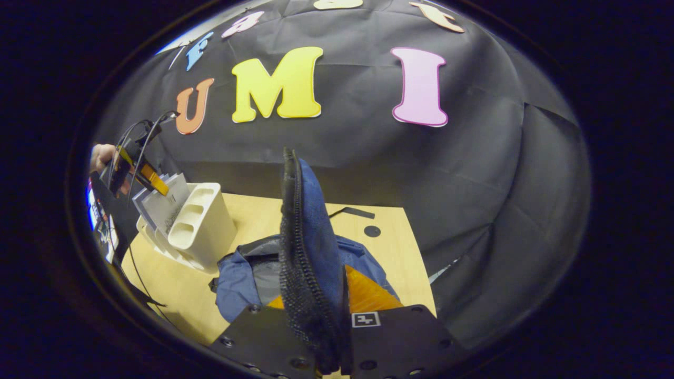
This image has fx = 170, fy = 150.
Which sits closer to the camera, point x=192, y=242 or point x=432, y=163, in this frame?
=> Point x=192, y=242
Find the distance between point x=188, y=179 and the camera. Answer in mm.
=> 646 millimeters
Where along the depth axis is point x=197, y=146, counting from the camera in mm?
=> 577 millimeters
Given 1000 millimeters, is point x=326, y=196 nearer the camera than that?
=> Yes
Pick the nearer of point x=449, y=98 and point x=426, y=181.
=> Point x=449, y=98
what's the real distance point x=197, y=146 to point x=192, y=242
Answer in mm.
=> 588 millimeters
